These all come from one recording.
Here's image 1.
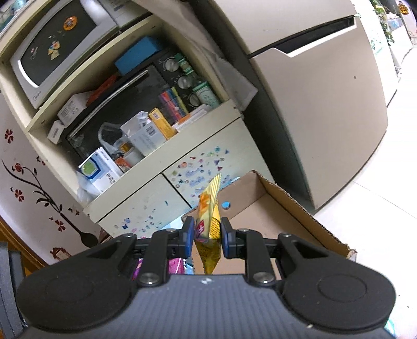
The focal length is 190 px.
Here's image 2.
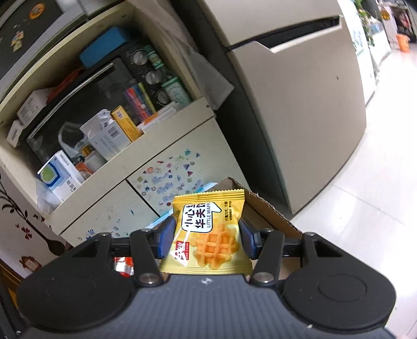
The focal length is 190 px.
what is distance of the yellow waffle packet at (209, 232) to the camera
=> 0.125 m
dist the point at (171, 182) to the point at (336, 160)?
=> 0.570 m
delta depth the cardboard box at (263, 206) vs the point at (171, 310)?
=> 0.257 m
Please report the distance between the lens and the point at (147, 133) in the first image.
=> 0.458 m
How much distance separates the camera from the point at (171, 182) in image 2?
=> 0.480 m
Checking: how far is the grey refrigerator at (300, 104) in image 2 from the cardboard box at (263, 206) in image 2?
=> 0.298 m
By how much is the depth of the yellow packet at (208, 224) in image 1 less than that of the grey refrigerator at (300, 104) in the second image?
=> 0.300 m
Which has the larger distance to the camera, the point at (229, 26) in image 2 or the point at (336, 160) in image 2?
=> the point at (336, 160) in image 2
